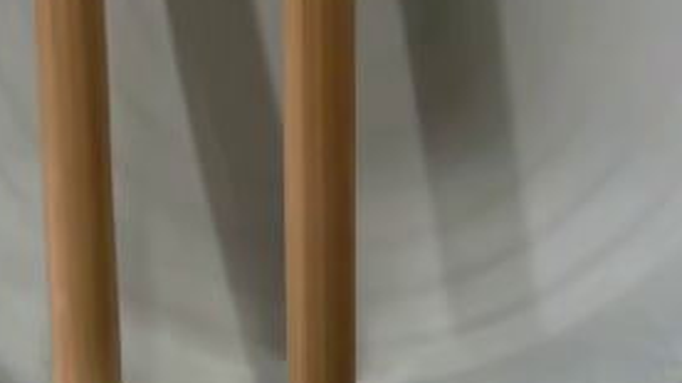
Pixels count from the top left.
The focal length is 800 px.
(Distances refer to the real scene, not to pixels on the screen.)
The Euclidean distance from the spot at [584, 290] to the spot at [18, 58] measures 80mm.
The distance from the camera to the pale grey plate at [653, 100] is 98mm.
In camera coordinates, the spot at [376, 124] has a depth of 102mm.
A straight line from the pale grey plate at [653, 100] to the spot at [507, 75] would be 18mm long.
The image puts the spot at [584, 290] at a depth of 105mm.
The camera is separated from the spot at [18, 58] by 105mm.
